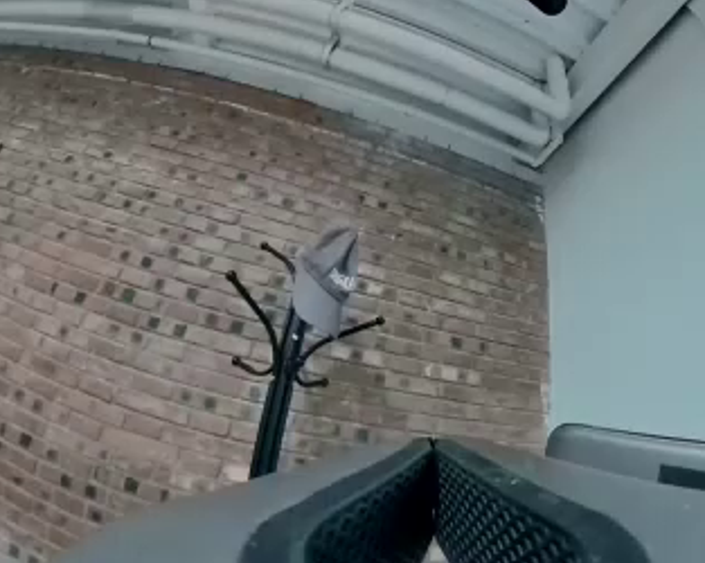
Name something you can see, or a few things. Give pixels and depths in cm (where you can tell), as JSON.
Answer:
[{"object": "coat stand", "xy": [271, 379]}, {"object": "grey cap", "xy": [323, 275], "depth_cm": 65.8}]

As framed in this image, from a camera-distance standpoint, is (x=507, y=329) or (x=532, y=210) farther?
(x=532, y=210)

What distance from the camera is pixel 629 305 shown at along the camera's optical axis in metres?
0.904

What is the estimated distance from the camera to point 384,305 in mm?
1171

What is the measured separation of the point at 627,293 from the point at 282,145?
1.439 m

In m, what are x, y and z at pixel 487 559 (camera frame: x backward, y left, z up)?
(-0.070, -0.032, -0.075)

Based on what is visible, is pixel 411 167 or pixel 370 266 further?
pixel 411 167

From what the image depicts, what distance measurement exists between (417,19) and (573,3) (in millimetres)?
709

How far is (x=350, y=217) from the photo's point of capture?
1284 mm

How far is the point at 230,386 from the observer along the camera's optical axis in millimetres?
989

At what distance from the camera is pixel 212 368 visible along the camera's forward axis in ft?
3.275

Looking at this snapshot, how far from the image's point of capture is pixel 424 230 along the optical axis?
52.20 inches

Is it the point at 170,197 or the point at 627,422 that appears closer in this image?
the point at 627,422

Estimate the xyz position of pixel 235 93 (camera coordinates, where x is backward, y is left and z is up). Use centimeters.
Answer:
(-143.3, 55.6, 83.9)

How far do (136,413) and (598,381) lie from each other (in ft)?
4.808

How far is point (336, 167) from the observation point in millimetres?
1366

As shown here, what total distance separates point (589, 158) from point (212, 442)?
1831 millimetres

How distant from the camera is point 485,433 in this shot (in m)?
1.047
